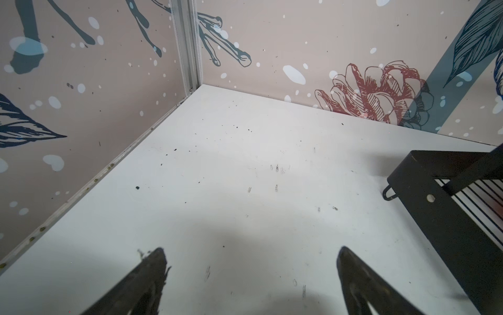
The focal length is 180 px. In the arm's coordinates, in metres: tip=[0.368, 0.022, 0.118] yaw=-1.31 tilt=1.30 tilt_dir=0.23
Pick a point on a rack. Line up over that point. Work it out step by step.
Rack: at (435, 196)
Where the gripper would land: (239, 302)
Error right in the image ≈ 0.202 m
Error up in the image ≈ 0.072 m
Image right, in the arm's axes = (cos(yaw), sin(yaw)) = (cos(-1.31), sin(-1.31)) = (0.258, -0.966)
Image up, in the arm's axes = (-sin(yaw), cos(yaw)) = (0.966, 0.258)
Move = error right * image right + error up * image up = 0.202 * (0.258, -0.966) + 0.072 * (0.966, 0.258) = (0.122, -0.177) m
Goal = tip + move = (0.368, 0.022) + (0.122, -0.177) = (0.490, -0.155) m
Distance to move = sqrt(0.122^2 + (-0.177)^2) = 0.215 m
Lined up already (within 0.02 m)? 0.215 >= 0.02, so no
